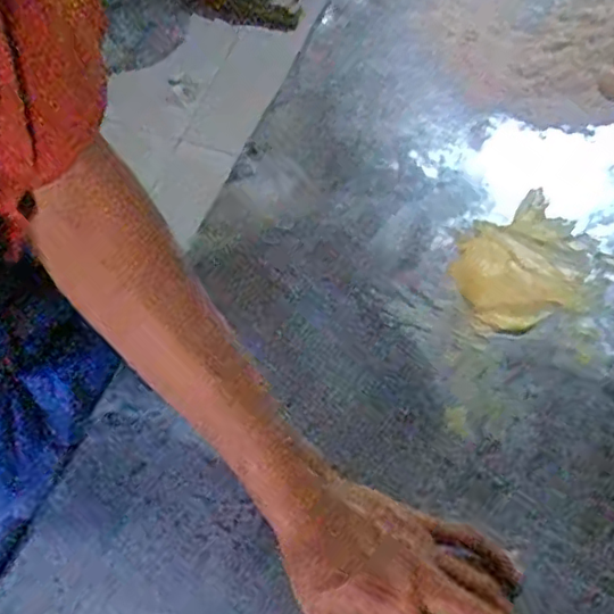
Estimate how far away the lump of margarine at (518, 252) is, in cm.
49.1
